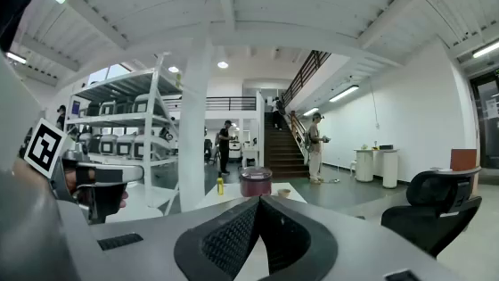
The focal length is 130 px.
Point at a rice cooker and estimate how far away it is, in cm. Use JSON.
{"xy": [256, 182], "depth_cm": 89.5}
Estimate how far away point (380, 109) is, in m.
2.537
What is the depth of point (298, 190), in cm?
253.4
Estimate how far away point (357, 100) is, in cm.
331.9
